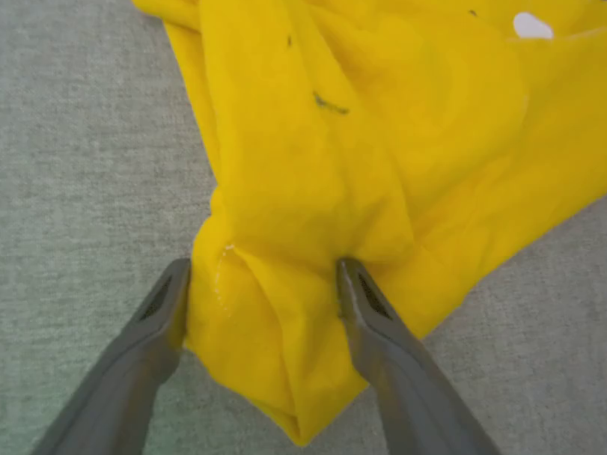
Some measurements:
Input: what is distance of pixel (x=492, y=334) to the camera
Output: About 12.7 centimeters
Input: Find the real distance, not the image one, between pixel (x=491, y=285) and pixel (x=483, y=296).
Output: About 0.5 centimeters
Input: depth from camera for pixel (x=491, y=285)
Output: About 13.1 centimeters
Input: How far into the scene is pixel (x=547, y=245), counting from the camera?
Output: About 13.9 centimeters
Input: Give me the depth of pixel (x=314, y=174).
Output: About 9.3 centimeters
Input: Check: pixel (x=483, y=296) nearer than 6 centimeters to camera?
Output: No
